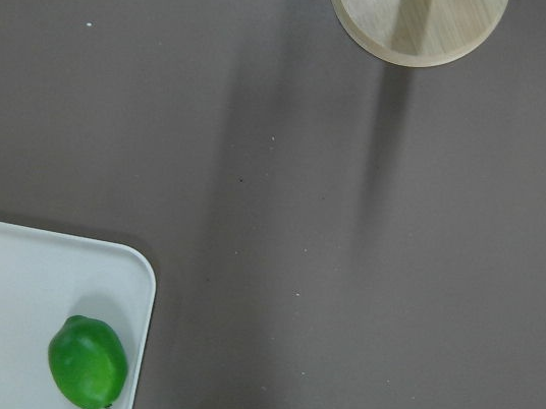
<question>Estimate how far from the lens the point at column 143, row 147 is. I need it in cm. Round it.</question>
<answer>40</answer>
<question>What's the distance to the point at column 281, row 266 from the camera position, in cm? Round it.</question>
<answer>39</answer>
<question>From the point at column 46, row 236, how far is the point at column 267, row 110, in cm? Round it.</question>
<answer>21</answer>
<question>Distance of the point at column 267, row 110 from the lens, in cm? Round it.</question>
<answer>40</answer>
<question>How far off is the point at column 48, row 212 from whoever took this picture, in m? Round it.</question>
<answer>0.40</answer>
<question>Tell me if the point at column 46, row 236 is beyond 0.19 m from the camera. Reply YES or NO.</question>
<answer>YES</answer>
